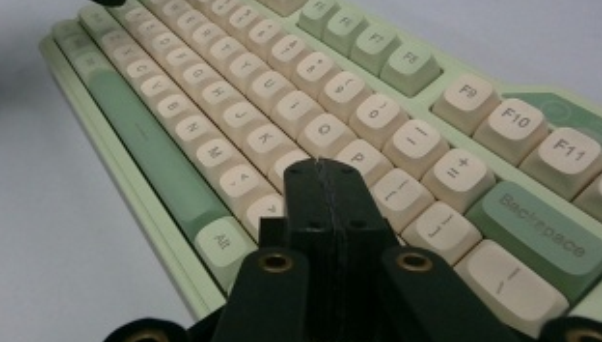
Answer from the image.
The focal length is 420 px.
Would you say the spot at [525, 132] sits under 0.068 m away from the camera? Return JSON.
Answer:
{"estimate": false}
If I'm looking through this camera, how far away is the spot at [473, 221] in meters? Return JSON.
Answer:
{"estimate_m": 0.134}
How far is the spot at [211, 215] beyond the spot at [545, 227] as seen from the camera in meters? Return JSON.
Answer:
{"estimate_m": 0.027}
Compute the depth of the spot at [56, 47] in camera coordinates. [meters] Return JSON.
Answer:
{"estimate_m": 0.244}
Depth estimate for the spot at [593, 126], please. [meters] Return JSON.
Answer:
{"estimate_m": 0.147}
